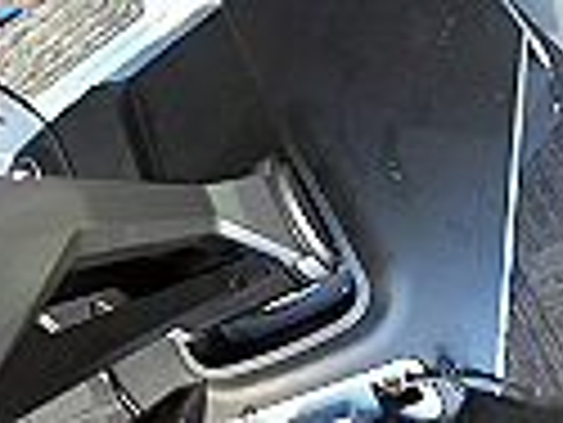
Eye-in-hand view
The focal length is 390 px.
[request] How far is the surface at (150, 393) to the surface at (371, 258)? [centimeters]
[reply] 30.7 centimeters
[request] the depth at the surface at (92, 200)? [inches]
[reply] 6.3 inches
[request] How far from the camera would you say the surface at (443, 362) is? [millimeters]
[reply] 361 millimeters
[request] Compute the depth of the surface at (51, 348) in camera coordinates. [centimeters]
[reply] 12.7 centimeters
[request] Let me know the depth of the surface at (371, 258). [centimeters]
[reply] 38.8 centimeters
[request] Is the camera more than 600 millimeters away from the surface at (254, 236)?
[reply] Nope
